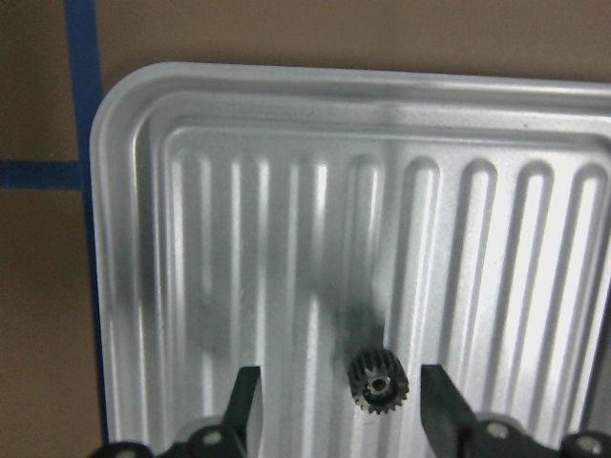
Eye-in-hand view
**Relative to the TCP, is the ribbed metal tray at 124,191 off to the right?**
nope

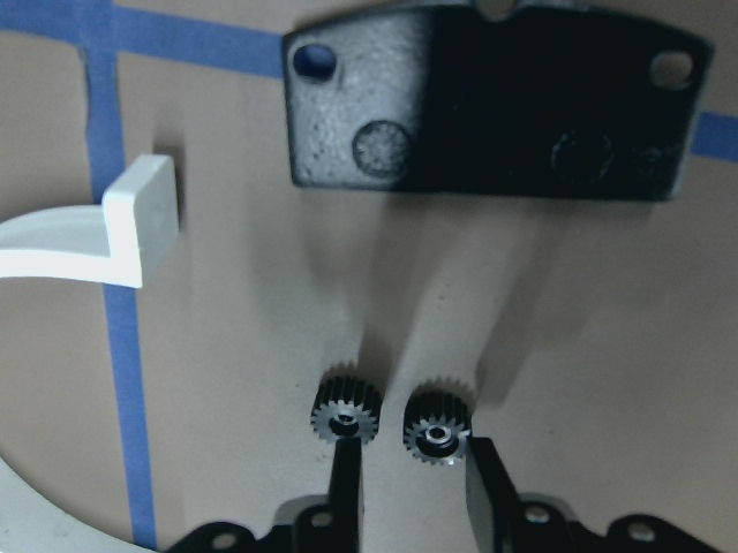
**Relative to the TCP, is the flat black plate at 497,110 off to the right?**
yep

